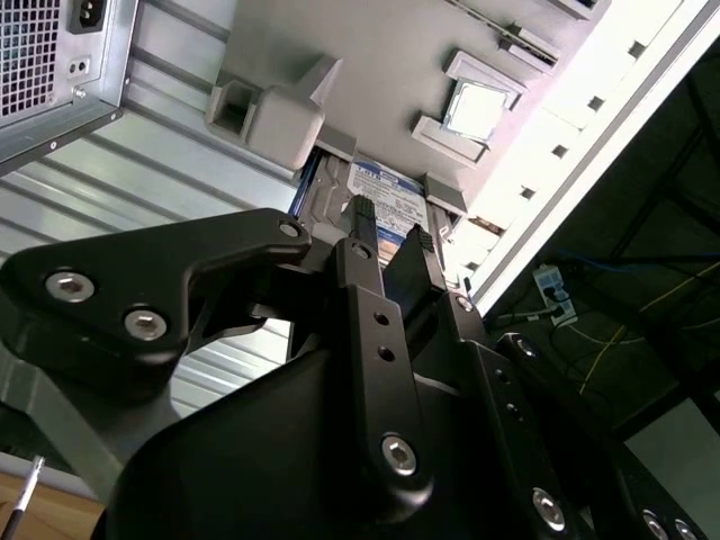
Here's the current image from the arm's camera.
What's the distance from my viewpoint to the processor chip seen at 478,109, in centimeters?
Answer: 30.9 cm
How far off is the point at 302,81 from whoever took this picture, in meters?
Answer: 0.225 m
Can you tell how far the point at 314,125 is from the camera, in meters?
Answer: 0.198 m
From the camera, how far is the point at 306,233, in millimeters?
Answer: 115 mm
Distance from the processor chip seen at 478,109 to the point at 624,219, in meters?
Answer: 1.108 m
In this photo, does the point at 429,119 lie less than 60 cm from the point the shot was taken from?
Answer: Yes
